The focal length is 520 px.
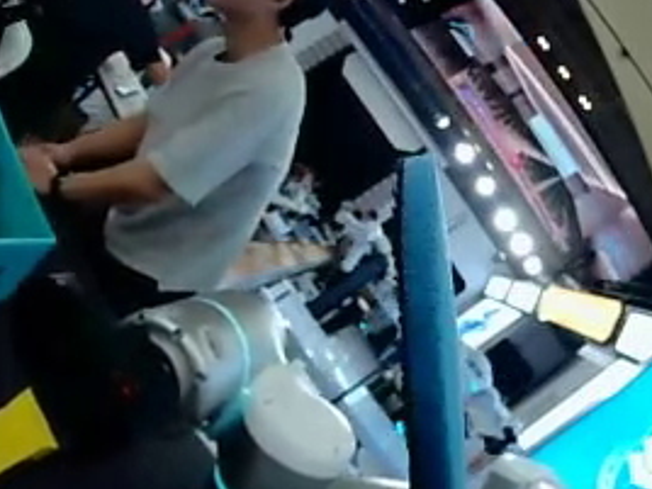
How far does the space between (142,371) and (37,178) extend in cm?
90.1

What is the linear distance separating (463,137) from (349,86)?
169.5 centimetres

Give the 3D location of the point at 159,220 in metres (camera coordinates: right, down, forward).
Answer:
(-0.404, -0.065, 1.197)

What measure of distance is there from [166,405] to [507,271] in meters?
6.528

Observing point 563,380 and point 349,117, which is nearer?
point 563,380

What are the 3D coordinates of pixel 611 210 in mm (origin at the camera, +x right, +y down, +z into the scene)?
(3699, -533, 6017)

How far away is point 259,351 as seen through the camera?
43.8 cm

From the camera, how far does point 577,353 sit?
5.262m

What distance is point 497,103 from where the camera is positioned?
6.516 m

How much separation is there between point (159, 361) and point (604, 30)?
6.168 meters

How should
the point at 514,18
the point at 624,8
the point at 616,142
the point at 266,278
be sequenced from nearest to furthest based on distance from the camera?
the point at 266,278, the point at 624,8, the point at 616,142, the point at 514,18

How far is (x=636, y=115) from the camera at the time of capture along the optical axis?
5.178m

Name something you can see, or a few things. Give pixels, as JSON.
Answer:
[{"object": "insole", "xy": [426, 349]}]

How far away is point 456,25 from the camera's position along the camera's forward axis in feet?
21.642

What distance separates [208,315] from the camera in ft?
1.320

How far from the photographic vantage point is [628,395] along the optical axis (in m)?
1.114

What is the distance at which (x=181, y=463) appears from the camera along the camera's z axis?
84.7 centimetres

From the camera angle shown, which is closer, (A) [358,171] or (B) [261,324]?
(B) [261,324]
